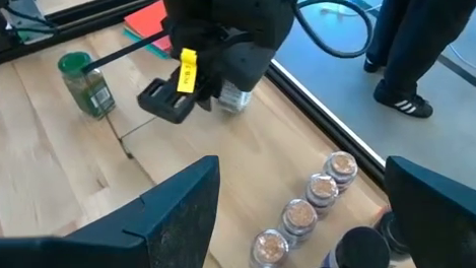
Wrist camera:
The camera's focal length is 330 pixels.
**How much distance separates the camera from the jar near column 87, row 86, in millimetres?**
474 millimetres

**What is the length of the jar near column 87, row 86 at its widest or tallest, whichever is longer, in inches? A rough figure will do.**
4 inches

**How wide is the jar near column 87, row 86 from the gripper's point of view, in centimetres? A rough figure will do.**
5 centimetres

